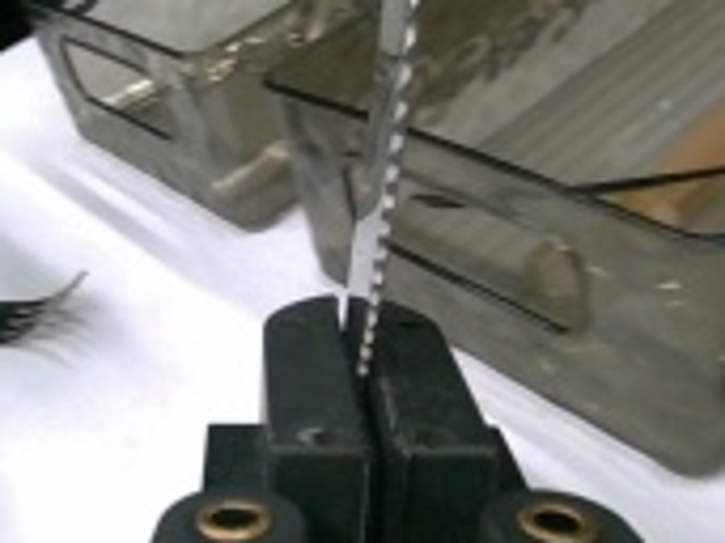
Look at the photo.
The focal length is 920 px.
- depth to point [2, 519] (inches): 10.5
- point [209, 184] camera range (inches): 14.0
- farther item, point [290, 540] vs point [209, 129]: point [209, 129]
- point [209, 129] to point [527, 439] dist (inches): 6.2
